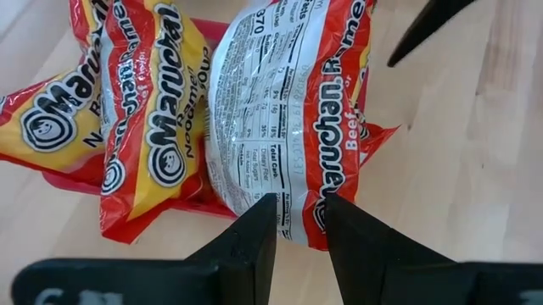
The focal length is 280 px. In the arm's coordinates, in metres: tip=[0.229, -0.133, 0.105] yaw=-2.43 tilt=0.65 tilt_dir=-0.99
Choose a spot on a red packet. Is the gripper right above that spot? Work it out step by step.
Red packet: at (288, 110)
Where the gripper would land: (299, 203)
Gap right in the picture ≈ -0.005 m
Gap up in the picture ≈ 0.034 m
Picture right, in the arm's axes = (cos(yaw), sin(yaw)) = (cos(-2.43), sin(-2.43)) = (-0.757, -0.653)
Picture up, in the arm's axes = (-sin(yaw), cos(yaw)) = (0.653, -0.757)
Move = gap right × picture right + gap up × picture up = -0.005 × (-0.757, -0.653) + 0.034 × (0.653, -0.757) = (0.026, -0.022) m
Goal = tip + move = (0.229, -0.133) + (0.026, -0.022) = (0.255, -0.155) m
Distance to move = √(0.026² + (-0.022)²) = 0.034 m
Lined up (within 0.02 m)? 0.034 ≥ 0.02, so no
